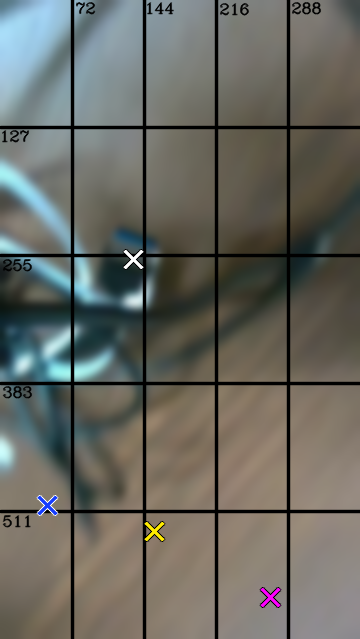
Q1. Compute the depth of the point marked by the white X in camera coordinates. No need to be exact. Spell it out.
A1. Eight inches.

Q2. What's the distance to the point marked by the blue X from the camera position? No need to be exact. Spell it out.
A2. Eleven inches.

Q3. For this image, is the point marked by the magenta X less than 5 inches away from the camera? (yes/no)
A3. No.

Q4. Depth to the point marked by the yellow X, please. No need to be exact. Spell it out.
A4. Twelve inches.

